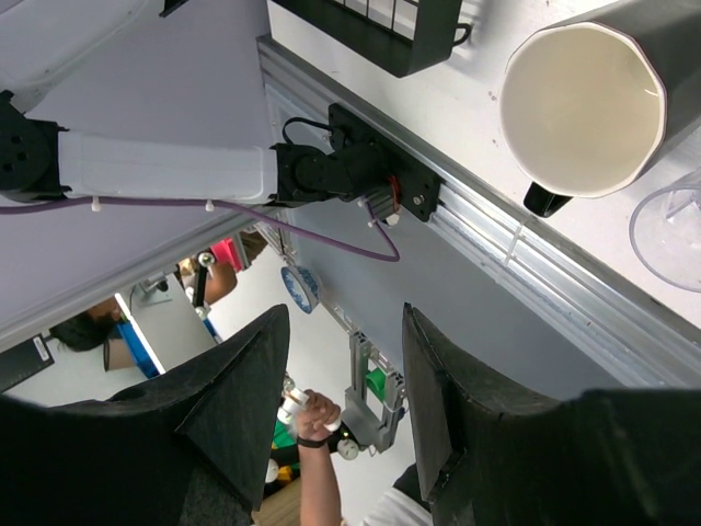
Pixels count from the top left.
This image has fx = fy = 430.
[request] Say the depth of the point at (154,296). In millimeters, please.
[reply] 974 millimeters.
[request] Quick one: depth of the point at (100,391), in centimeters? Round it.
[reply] Roughly 254 centimeters.
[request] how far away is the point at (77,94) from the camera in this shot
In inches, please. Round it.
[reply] Estimated at 22 inches.
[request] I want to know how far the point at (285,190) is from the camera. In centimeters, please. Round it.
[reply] The depth is 46 centimeters.
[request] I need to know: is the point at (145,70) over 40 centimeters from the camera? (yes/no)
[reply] Yes.
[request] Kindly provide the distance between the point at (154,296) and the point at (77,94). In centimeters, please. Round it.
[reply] I'd say 53 centimeters.
